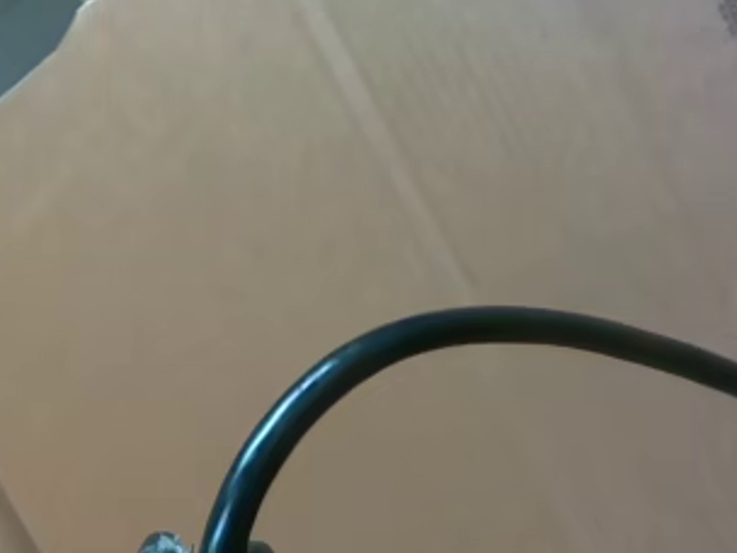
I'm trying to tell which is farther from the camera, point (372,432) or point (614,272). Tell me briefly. Looks like point (372,432).
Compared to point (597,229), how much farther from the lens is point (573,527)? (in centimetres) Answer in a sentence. Point (573,527) is farther by 8.7 centimeters.
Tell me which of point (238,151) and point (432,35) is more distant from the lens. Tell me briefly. Point (238,151).
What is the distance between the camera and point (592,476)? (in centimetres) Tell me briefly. Maybe 52.0 centimeters.
